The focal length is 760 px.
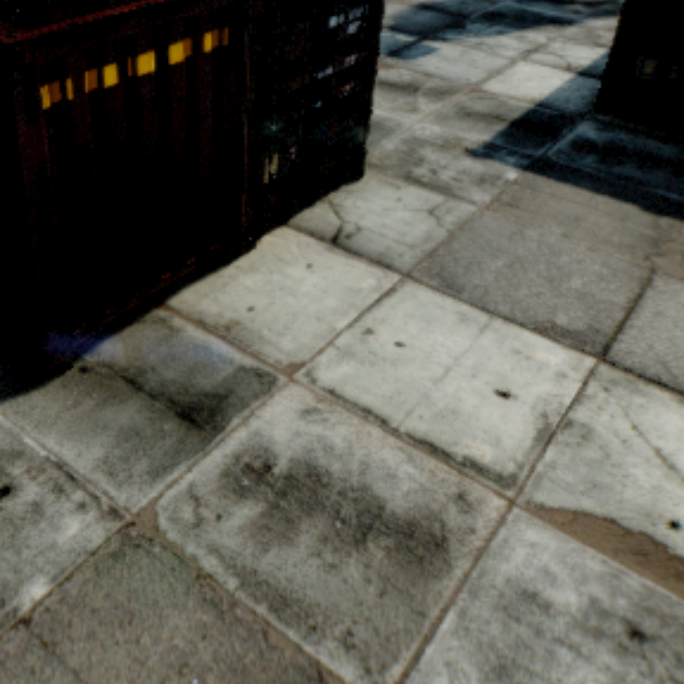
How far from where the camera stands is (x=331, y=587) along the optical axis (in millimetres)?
5396

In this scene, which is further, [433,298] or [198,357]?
[433,298]

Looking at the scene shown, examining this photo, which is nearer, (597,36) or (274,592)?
(274,592)

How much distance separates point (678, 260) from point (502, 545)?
4.87 meters

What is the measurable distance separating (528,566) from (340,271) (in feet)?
12.0

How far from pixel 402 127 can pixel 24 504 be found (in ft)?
26.5

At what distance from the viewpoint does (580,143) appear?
37.7 feet

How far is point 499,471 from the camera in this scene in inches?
251

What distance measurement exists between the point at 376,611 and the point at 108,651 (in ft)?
5.62

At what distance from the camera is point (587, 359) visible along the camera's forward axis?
7560 millimetres

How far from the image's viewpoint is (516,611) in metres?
5.46

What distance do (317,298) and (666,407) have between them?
3274 millimetres

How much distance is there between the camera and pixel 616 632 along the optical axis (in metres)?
5.45

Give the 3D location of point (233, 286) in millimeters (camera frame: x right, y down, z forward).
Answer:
(-1155, -611, 7868)

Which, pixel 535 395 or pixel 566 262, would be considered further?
pixel 566 262

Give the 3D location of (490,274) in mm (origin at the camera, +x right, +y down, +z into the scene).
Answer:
(1571, -792, 8524)

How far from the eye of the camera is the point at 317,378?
693 cm

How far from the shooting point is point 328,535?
5.70 meters

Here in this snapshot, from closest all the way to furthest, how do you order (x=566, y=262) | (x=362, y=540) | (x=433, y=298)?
(x=362, y=540) < (x=433, y=298) < (x=566, y=262)

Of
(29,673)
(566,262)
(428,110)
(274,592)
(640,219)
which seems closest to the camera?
(29,673)

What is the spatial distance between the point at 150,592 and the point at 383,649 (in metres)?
1.52

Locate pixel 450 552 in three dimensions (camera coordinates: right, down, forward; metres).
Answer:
(0.71, 1.41, 5.74)

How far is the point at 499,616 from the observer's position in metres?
5.41
